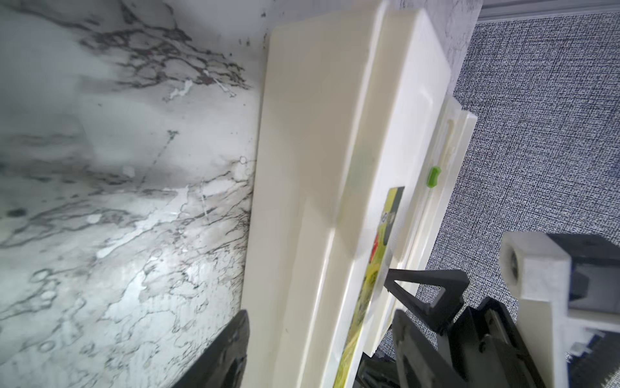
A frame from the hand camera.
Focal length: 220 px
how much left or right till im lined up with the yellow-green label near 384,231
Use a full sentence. Measured left/right from the fingertips, the yellow-green label near 384,231 sits 1.5 in to the right.
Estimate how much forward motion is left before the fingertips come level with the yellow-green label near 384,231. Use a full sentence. The forward offset of the yellow-green label near 384,231 from the gripper's fingertips along the gripper's pointing direction is 1.5 in.
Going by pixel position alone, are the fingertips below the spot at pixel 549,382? No.
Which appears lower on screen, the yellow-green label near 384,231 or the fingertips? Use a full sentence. The fingertips are lower in the 2D image.
